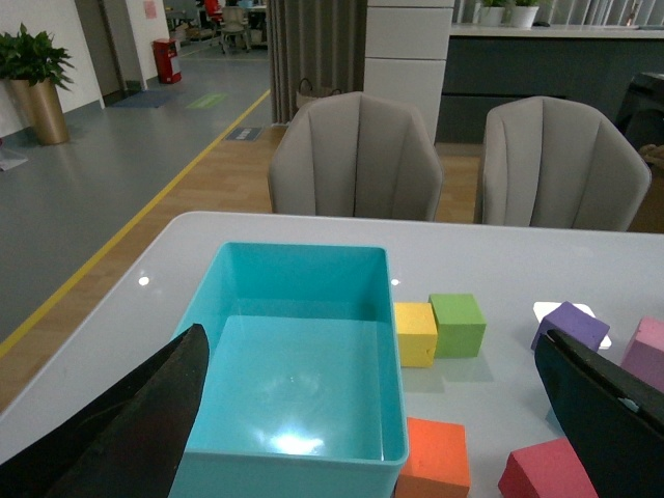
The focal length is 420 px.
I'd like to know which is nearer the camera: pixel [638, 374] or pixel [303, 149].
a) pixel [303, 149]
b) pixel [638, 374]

b

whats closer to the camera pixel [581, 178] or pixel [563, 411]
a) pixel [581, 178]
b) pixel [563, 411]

b

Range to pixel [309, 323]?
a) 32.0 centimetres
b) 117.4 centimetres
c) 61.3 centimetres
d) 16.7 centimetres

c

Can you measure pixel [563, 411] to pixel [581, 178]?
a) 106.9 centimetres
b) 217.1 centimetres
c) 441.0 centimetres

a

